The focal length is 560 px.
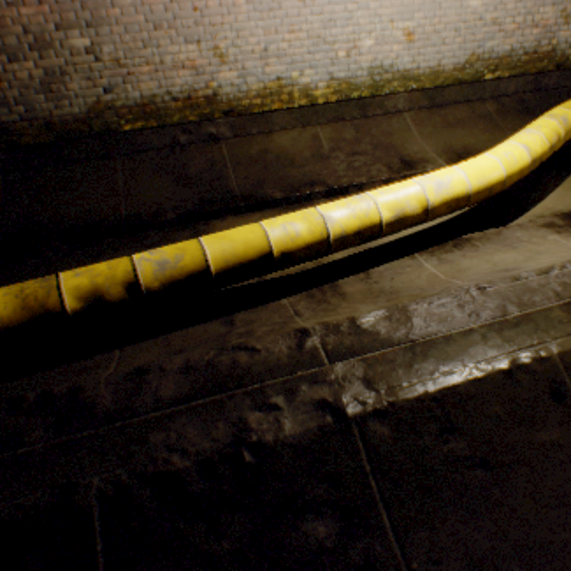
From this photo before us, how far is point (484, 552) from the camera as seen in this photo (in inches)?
102

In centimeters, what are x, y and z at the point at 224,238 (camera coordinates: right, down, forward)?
(-44, -37, 431)

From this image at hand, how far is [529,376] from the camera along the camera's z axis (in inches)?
121

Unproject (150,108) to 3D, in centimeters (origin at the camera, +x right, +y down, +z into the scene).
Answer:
(-161, -218, 697)

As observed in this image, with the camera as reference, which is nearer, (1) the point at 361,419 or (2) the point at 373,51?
(1) the point at 361,419

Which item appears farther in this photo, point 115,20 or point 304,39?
point 304,39

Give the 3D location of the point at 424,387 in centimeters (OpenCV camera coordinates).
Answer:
(77, 55, 307)

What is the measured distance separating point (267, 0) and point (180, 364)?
4.96 metres

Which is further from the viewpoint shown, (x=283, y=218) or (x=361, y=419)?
(x=283, y=218)

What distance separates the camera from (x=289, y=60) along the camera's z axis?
23.0 feet

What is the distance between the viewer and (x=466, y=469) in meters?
2.84

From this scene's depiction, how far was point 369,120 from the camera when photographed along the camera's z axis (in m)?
7.38

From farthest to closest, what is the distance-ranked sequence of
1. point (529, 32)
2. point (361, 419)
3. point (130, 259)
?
point (529, 32)
point (130, 259)
point (361, 419)

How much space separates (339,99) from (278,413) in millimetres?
5440

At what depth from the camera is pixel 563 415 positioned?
2.97 m

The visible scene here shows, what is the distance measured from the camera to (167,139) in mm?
7105

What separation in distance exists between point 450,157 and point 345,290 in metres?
3.25

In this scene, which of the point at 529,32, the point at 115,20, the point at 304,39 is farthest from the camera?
the point at 529,32

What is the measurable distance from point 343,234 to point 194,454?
2.22 meters

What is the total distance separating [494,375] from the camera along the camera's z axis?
10.1 ft

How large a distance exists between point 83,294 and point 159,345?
0.61m

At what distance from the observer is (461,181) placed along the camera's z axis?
16.0 ft

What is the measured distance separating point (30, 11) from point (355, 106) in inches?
153
